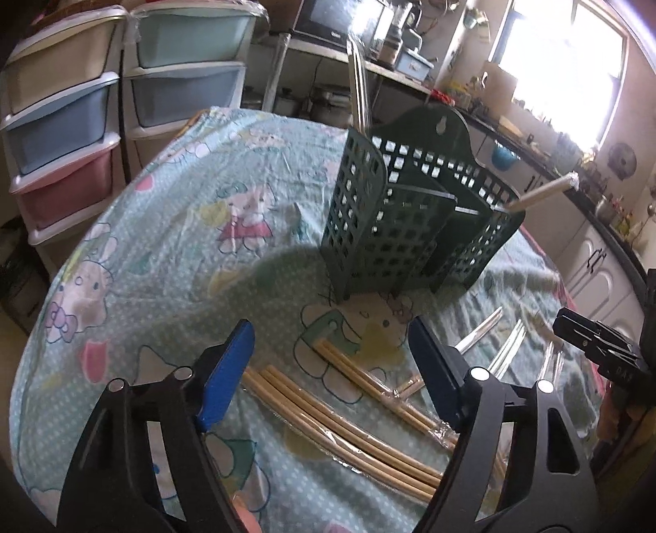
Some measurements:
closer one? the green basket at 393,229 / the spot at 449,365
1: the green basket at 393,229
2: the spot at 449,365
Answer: 2
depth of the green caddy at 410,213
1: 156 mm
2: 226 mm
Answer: 1
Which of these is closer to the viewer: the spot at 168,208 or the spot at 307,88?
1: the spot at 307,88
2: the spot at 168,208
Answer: 2
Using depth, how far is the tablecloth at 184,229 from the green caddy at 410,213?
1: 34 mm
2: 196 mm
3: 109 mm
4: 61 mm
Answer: 2
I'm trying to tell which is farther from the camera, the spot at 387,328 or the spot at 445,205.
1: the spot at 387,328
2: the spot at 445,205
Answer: 1
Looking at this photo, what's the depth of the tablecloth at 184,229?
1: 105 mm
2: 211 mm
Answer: 2
